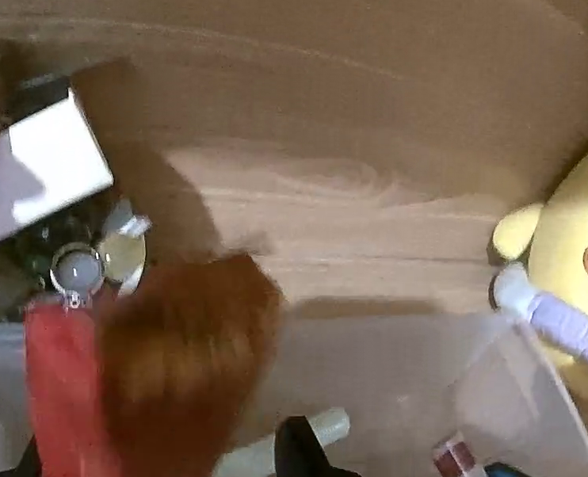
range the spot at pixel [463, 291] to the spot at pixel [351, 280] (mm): 103
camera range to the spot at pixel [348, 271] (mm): 331
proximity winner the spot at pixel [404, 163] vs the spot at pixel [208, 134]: spot at pixel [208, 134]
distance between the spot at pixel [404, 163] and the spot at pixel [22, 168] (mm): 225
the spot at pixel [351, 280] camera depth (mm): 323
